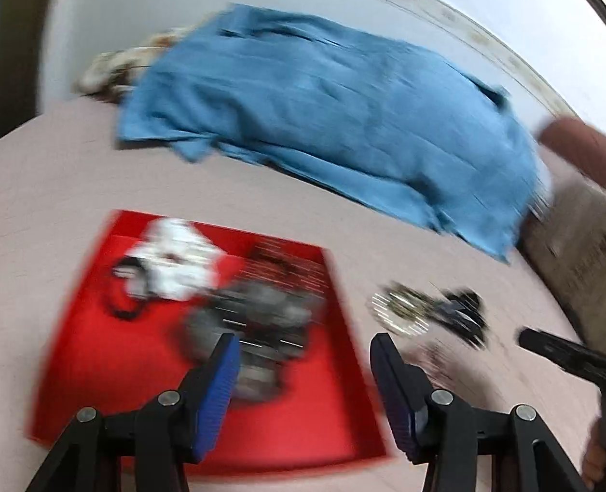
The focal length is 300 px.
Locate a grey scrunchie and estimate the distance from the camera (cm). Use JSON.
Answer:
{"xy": [267, 296], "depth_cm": 21.5}

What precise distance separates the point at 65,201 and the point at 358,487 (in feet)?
1.44

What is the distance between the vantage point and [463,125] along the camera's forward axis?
21.55 inches

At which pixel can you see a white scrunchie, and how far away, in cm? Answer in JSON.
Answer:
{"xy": [174, 263], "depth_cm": 23.8}

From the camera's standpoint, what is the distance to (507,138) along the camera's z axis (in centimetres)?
59.1

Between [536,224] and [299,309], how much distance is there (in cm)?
88.1

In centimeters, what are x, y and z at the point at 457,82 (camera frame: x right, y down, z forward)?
(39.7, -43.4, 60.8)

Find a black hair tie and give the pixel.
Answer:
(121, 292)

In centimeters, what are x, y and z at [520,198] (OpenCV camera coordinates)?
(57.9, -13.6, 62.8)

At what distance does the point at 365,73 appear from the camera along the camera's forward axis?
586 millimetres

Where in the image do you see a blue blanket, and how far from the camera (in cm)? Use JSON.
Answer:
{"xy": [333, 118], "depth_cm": 53.0}

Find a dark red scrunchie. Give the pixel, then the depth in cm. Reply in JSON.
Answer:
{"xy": [290, 268], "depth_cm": 28.7}

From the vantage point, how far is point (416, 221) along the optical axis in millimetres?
580

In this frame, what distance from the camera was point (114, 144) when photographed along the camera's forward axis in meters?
0.43

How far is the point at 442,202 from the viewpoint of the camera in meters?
0.63

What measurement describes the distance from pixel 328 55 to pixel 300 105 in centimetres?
22.7

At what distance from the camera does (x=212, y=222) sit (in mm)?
358

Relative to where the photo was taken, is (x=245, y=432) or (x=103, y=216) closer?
(x=245, y=432)

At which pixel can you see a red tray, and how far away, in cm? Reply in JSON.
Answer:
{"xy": [82, 374], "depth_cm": 15.5}

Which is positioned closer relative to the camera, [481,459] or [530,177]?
[481,459]

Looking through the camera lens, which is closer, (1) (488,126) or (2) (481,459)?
(2) (481,459)

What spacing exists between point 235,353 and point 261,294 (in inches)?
4.17

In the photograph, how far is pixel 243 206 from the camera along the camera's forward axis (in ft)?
1.35
